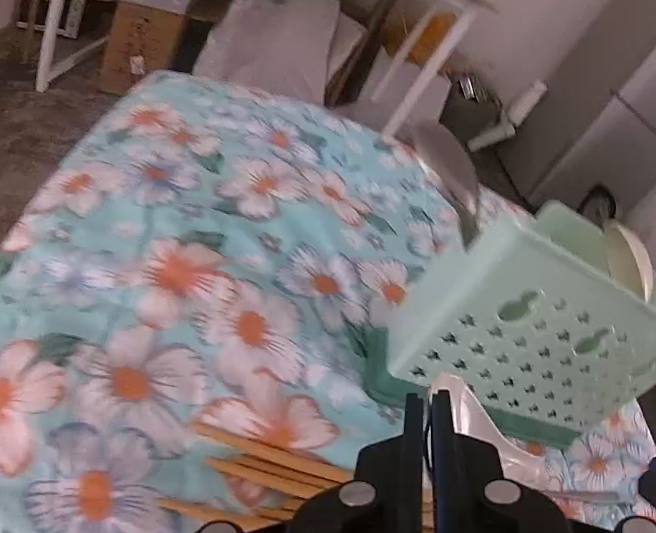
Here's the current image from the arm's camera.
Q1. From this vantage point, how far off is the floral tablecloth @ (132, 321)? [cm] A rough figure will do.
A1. I'd say 20cm.

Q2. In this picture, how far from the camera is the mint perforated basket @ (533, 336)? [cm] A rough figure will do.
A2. Its depth is about 21cm.

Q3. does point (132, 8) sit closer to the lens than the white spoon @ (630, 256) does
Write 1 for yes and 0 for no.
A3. 0

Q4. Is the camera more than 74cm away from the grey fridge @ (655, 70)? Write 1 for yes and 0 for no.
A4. 1

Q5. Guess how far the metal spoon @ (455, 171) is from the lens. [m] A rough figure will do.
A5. Approximately 0.23m.

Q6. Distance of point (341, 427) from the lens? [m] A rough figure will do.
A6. Roughly 0.21m.

